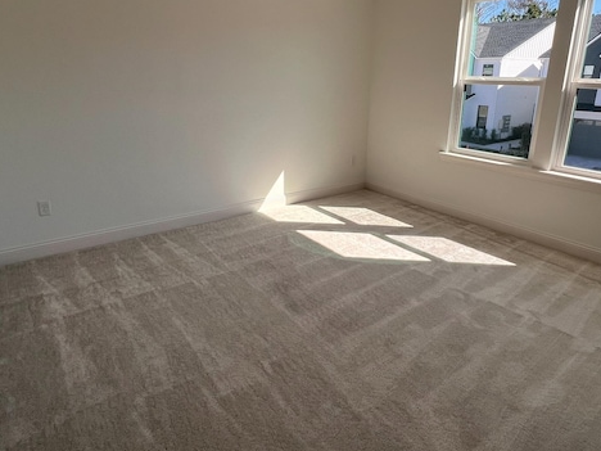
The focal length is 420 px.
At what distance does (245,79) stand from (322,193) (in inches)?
63.3

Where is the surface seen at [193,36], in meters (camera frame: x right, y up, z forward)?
(-0.90, 1.61, 3.50)

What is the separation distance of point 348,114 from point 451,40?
4.50 ft

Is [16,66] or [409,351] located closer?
[409,351]

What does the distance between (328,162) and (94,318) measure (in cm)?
298

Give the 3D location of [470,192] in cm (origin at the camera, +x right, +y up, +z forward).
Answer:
(169, 34, 404)

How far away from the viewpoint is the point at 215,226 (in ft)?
13.1

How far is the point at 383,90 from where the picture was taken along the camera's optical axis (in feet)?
15.3

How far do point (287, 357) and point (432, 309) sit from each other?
101 cm

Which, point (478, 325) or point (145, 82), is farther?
point (145, 82)

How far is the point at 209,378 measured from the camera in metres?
2.10

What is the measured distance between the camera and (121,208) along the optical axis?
11.8ft

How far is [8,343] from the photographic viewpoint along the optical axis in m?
2.36

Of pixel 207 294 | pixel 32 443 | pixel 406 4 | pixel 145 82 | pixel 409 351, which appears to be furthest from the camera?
pixel 406 4

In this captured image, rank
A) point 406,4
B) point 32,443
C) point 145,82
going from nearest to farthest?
point 32,443 → point 145,82 → point 406,4

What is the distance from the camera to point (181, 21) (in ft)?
11.2

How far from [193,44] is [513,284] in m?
3.18

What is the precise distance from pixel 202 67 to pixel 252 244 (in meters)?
1.61

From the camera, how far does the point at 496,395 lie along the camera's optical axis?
1967 mm

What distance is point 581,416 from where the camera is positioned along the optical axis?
184cm

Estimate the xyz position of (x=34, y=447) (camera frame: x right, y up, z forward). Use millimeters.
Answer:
(-1049, -874, 1757)

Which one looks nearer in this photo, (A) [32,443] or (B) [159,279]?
(A) [32,443]

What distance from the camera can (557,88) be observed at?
10.4 ft
